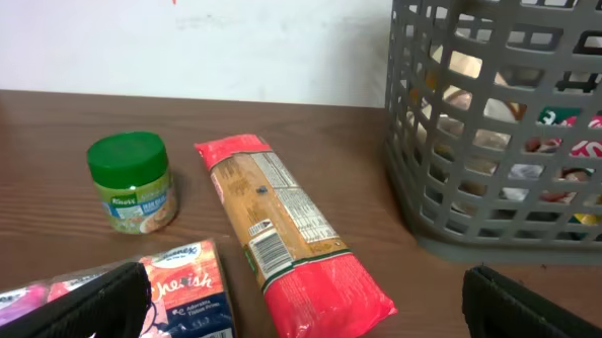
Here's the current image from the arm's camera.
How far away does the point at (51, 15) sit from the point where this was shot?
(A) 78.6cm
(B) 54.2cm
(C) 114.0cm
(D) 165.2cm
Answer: (B) 54.2cm
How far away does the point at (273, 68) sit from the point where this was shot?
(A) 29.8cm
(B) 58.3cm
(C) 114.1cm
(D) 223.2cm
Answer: (B) 58.3cm
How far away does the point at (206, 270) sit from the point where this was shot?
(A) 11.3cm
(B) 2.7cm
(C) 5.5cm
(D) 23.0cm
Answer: (D) 23.0cm
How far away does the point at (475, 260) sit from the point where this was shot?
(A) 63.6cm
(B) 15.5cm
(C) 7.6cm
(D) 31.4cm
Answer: (D) 31.4cm
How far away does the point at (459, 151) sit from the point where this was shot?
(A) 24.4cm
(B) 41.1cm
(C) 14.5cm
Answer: (A) 24.4cm
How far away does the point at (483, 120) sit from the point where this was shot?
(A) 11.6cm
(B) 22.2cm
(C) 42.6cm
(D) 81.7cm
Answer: (B) 22.2cm
